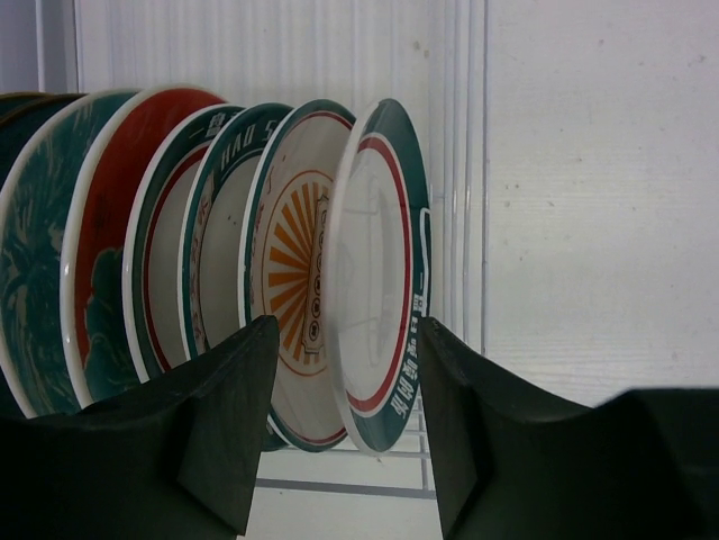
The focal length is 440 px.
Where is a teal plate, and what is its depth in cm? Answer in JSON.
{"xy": [36, 194], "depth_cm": 18.2}
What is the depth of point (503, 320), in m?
0.359
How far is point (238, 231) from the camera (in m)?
0.234
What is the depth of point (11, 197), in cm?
16.7
